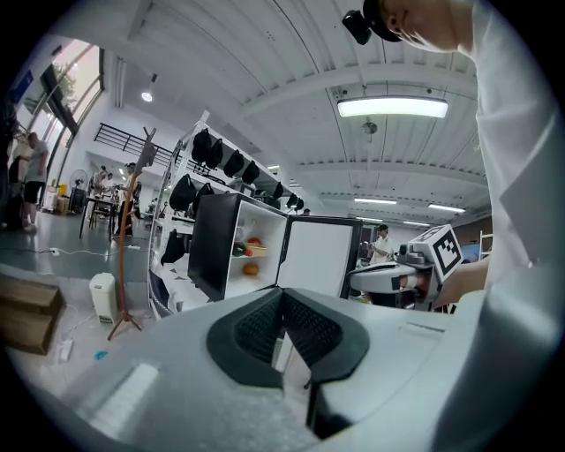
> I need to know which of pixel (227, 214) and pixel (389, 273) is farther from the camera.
pixel (227, 214)
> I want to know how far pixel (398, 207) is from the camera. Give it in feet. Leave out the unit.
12.8
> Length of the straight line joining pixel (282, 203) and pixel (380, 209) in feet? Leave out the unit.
13.4
